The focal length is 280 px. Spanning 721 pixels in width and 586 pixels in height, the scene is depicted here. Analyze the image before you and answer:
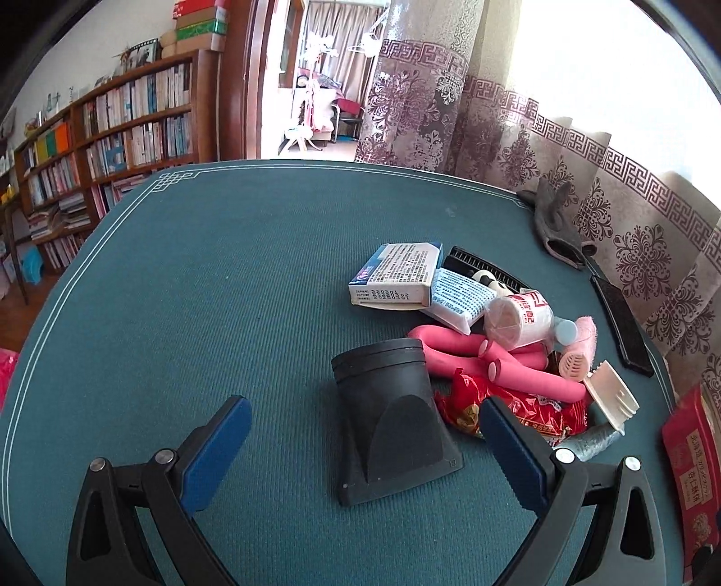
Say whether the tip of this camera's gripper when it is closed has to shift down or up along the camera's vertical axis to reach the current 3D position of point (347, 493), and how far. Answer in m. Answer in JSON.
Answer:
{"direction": "down", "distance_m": 0.048}

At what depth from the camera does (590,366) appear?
5.65 inches

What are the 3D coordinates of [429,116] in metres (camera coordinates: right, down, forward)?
(0.115, -0.356, 0.389)

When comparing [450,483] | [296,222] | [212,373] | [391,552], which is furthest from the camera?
[296,222]

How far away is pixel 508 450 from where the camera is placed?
0.08 meters

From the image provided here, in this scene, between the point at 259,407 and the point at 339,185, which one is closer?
the point at 259,407

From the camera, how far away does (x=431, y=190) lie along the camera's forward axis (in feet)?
1.25

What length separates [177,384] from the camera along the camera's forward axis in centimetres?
14.1

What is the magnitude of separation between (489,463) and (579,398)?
76mm

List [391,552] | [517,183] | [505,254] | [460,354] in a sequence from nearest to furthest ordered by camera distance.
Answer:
1. [391,552]
2. [460,354]
3. [505,254]
4. [517,183]

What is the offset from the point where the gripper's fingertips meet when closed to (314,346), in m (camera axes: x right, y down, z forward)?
(-0.033, -0.015, 0.047)

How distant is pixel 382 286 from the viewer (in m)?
0.17

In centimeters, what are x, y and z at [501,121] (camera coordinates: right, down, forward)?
(28.1, -40.0, 41.2)

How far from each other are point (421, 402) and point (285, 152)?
351.6cm

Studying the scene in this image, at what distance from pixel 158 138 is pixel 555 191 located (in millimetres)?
1445

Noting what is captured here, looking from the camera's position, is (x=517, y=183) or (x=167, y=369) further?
(x=517, y=183)

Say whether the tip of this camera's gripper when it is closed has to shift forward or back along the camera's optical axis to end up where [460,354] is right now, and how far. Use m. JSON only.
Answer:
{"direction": "forward", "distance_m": 0.045}

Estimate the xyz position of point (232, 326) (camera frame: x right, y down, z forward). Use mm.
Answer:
(-92, 6, 177)

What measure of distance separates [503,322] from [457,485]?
104 mm

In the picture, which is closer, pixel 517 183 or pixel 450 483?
pixel 450 483

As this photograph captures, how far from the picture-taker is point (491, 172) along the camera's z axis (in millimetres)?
500

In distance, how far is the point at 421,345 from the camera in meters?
0.13

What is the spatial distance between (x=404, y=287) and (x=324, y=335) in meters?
0.06

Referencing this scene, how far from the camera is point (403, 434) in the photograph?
0.12m

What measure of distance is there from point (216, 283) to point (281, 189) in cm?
17.8

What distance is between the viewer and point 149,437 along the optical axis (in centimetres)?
11.5

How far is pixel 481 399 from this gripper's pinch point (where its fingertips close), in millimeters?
67
